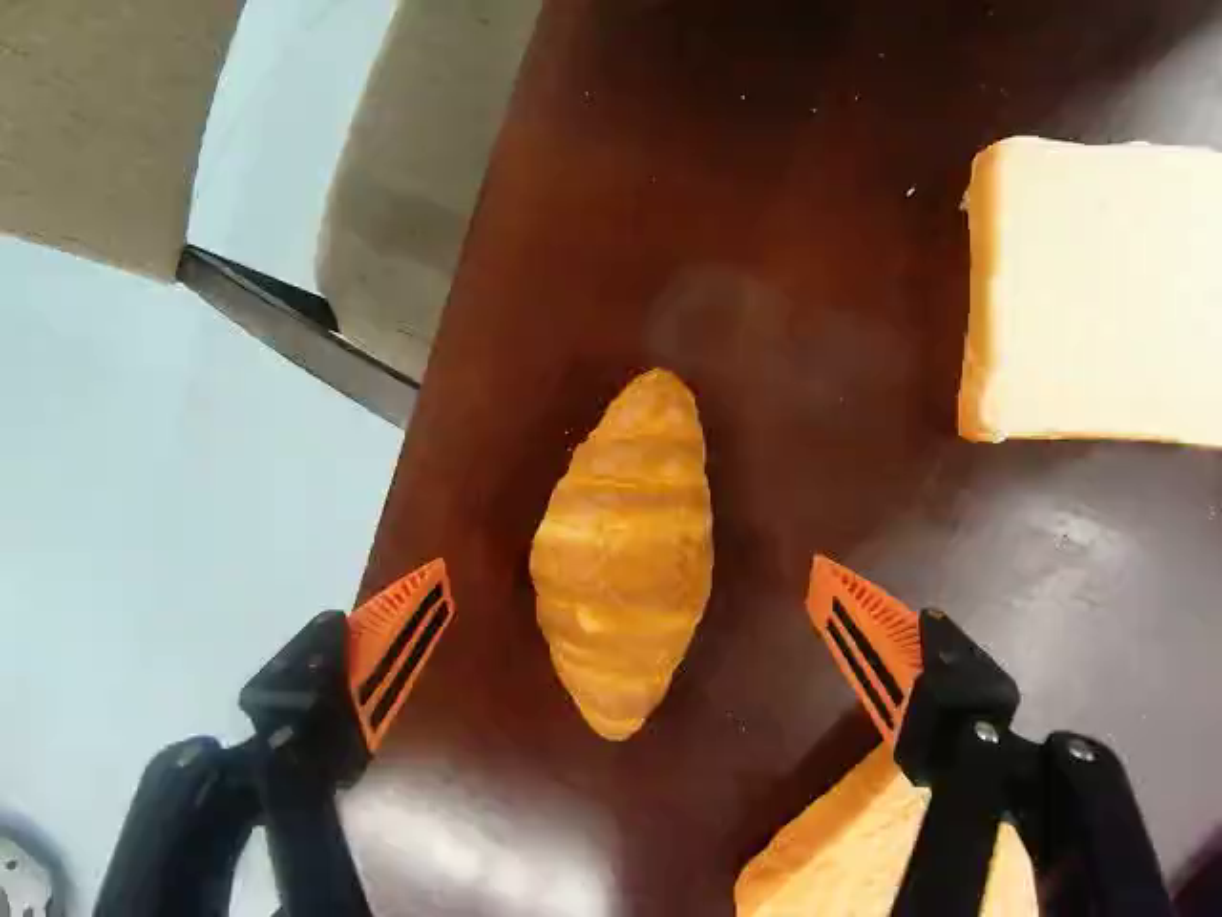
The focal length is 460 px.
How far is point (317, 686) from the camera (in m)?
0.109
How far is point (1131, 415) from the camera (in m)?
0.169
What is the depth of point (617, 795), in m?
0.208
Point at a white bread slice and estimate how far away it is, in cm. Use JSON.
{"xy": [1096, 239], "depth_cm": 16.3}
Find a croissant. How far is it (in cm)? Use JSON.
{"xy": [621, 553], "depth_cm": 15.1}
